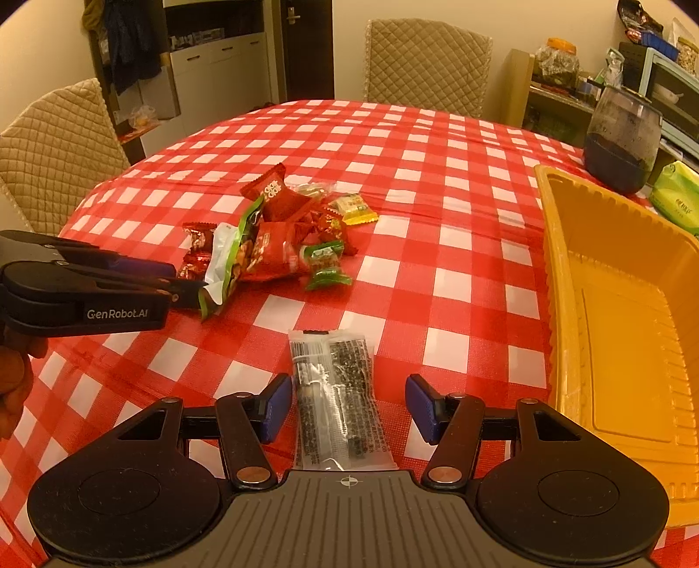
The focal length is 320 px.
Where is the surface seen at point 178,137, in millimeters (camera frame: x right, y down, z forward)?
(-1180, -1140, 1833)

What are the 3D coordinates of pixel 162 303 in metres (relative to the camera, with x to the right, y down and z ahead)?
(-0.090, 0.001, 0.139)

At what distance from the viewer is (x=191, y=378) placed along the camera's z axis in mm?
178

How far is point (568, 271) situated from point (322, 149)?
0.336 meters

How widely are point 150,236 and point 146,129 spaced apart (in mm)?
2026

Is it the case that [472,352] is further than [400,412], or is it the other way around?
[472,352]

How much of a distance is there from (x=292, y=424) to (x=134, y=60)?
2.325 metres

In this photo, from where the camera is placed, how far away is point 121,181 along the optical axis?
1.164 ft

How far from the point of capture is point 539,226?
0.903 feet

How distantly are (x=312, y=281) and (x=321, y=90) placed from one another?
3140 mm

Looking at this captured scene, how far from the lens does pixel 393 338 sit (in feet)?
0.649

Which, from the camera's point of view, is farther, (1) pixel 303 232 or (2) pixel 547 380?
(1) pixel 303 232

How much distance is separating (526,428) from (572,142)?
1.452 m

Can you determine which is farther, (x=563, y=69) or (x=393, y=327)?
(x=563, y=69)

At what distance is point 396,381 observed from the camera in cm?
17.9

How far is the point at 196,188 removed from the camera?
1.071 feet

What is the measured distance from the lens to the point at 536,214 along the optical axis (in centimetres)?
29.1

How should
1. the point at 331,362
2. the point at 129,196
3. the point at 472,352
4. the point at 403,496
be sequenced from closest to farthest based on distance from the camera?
the point at 403,496, the point at 331,362, the point at 472,352, the point at 129,196

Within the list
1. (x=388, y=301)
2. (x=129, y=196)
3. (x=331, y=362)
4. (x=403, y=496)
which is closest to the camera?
(x=403, y=496)

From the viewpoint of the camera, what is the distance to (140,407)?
6.38 inches

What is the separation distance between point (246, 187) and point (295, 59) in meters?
3.128

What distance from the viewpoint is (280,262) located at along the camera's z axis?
0.209 meters

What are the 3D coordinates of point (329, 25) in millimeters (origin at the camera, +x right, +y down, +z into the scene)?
(-166, -2435, 2104)
